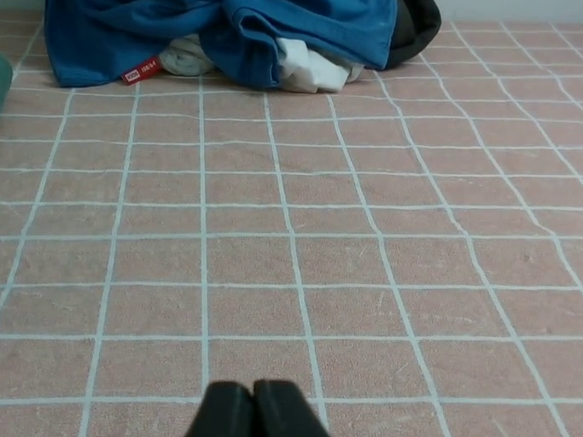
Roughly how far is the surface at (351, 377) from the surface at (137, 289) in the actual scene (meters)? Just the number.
0.113
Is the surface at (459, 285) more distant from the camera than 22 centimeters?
yes
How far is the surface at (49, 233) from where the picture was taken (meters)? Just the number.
0.409
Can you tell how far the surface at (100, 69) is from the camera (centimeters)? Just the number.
58.8
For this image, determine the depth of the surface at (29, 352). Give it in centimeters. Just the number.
33.1
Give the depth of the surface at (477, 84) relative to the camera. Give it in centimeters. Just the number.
64.3
